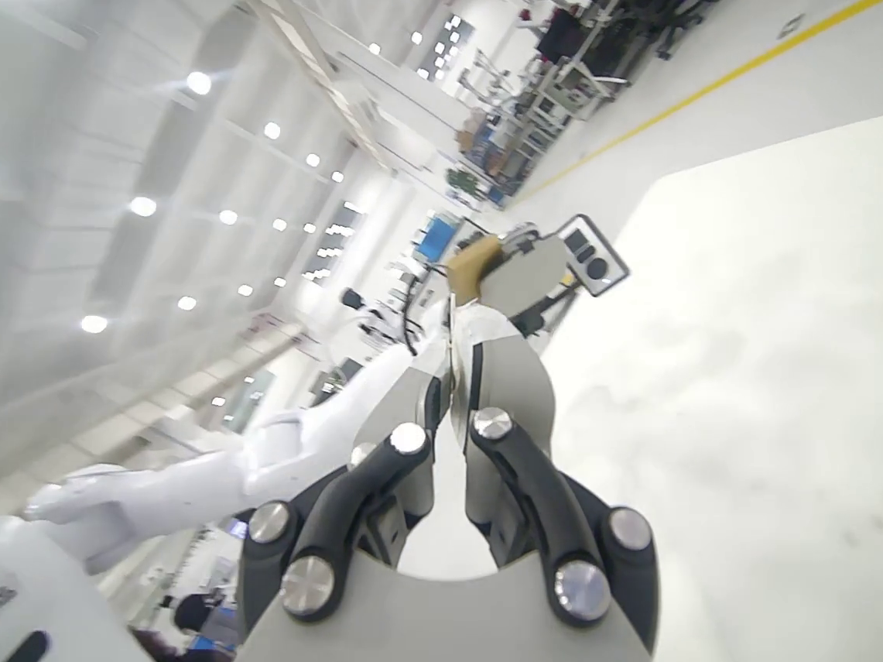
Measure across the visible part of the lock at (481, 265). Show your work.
Real size: about 3.5 cm
Opposite edges: (448, 284), (501, 255)
Apparent size = sqrt((501 - 448)^2 + (284 - 255)^2) = 60 px
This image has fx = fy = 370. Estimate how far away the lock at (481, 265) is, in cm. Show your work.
Distance from the camera = focal length * real size / apparent size = 370 * 3.5 / 60 = 21.6 cm
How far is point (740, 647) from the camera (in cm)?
20.6
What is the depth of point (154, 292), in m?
4.262
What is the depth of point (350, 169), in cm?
654.2
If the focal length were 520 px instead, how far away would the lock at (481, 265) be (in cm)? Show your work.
Distance from the camera = focal length * real size / apparent size = 520 * 3.5 / 60 = 30.3 cm
